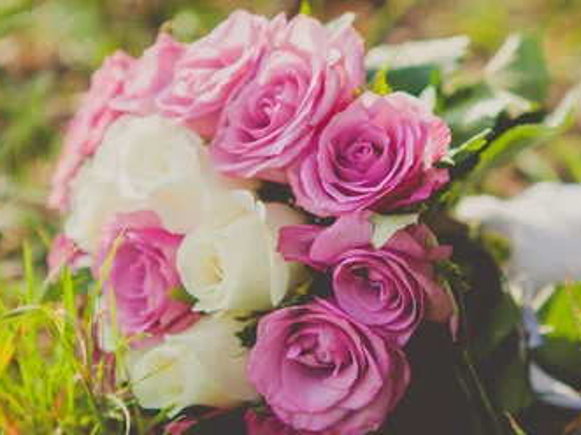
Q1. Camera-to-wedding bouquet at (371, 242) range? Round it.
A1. 49 centimetres

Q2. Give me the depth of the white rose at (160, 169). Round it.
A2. 51 centimetres

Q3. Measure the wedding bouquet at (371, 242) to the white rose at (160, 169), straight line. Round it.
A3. 8 centimetres

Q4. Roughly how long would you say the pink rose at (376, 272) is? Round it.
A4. 6 centimetres

